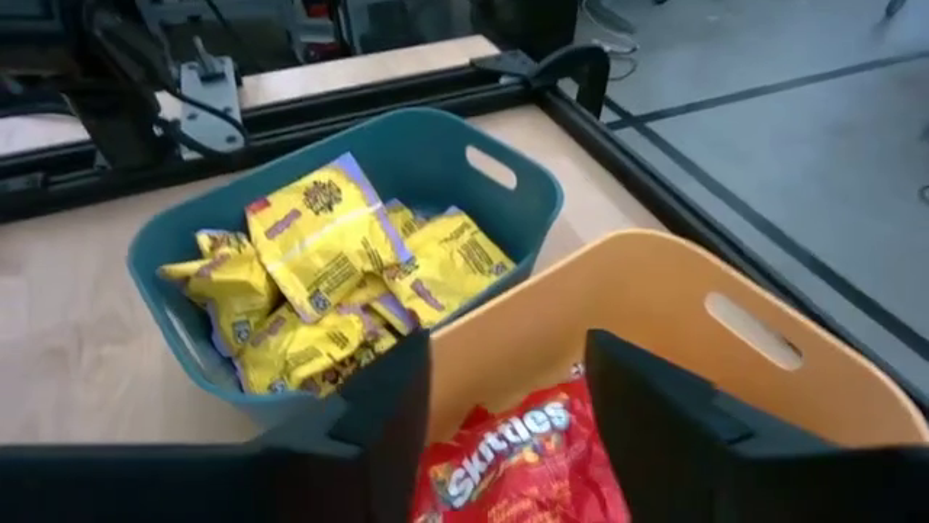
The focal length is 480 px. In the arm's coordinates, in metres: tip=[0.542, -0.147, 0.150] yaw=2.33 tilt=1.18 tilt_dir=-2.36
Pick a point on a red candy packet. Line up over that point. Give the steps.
Red candy packet: pixel (517, 458)
Where the gripper would land: (507, 500)
Offset right in the image ≈ 0.005 m
Offset up in the image ≈ 0.015 m
Image right, in the arm's axes = (cos(yaw), sin(yaw)) = (cos(2.33), sin(2.33)) = (-0.688, 0.725)
Image up, in the arm's axes = (-sin(yaw), cos(yaw)) = (-0.725, -0.688)
Move = offset right × image right + offset up × image up = 0.005 × (-0.688, 0.725) + 0.015 × (-0.725, -0.688) = (-0.014, -0.007) m
Target = tip + move = (0.542, -0.147) + (-0.014, -0.007) = (0.528, -0.154) m
Distance to move = √((-0.014)² + (-0.007)²) = 0.016 m
Lined up before the move (within 0.02 m)? 0.016 < 0.02, so yes
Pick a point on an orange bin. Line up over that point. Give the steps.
Orange bin: pixel (813, 385)
Where the gripper would land: (507, 500)
Offset right in the image ≈ 0.132 m
Offset up in the image ≈ 0.043 m
Image right, in the arm's axes = (cos(yaw), sin(yaw)) = (cos(2.33), sin(2.33)) = (-0.688, 0.725)
Image up, in the arm's axes = (-sin(yaw), cos(yaw)) = (-0.725, -0.688)
Move = offset right × image right + offset up × image up = 0.132 × (-0.688, 0.725) + 0.043 × (-0.725, -0.688) = (-0.122, 0.066) m
Target = tip + move = (0.542, -0.147) + (-0.122, 0.066) = (0.420, -0.081) m
Distance to move = √((-0.122)² + 0.066²) = 0.139 m
Lined up before the move (within 0.02 m)? 0.139 ≥ 0.02, so no
